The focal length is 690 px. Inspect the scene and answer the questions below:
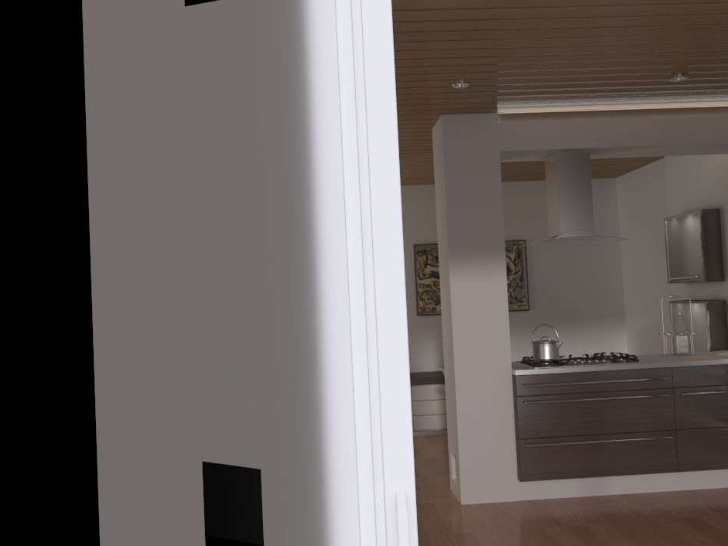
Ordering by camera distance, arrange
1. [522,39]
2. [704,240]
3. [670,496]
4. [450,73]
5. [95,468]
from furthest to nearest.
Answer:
[704,240]
[670,496]
[450,73]
[522,39]
[95,468]

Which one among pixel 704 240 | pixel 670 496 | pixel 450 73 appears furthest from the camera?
pixel 704 240

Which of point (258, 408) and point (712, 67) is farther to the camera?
point (712, 67)

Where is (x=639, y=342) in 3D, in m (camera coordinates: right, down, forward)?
(3.00, 0.76, 7.51)

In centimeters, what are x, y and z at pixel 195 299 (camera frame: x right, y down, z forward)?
(-31, 5, 124)

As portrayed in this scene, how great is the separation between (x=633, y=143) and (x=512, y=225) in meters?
2.95

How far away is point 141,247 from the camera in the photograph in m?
1.24

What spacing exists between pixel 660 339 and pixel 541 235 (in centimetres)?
169

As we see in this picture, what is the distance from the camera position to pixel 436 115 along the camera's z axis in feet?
15.8

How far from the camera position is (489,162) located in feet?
15.8

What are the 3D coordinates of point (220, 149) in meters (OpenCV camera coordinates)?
(-0.26, -0.23, 1.26)

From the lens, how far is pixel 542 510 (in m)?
4.49

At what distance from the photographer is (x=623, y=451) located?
185 inches

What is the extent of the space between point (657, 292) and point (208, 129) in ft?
21.9

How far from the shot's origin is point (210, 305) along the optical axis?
1.25 metres

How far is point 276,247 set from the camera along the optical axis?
126 cm

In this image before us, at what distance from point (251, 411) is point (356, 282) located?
30 cm

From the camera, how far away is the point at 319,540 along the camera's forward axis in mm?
1241

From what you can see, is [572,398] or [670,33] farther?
[572,398]

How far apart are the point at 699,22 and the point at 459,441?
2908 mm

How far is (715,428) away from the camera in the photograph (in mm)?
4761

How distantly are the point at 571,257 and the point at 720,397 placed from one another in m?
3.23

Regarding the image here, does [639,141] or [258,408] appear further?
[639,141]
